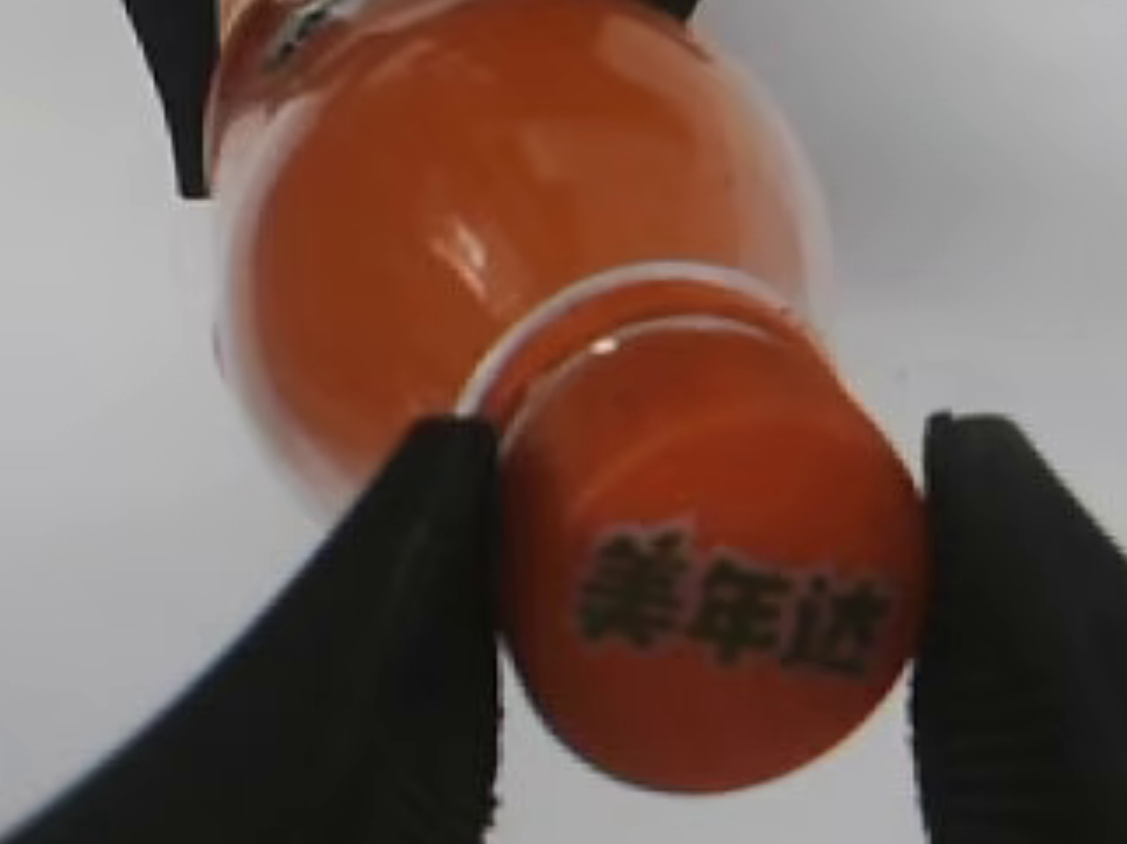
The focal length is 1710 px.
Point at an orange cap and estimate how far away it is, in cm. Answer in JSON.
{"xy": [712, 520], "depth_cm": 10.7}
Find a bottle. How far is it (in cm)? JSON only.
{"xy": [509, 204], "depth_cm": 14.4}
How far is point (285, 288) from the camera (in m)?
0.152
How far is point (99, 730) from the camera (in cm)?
34.7
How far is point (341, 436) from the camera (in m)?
0.149
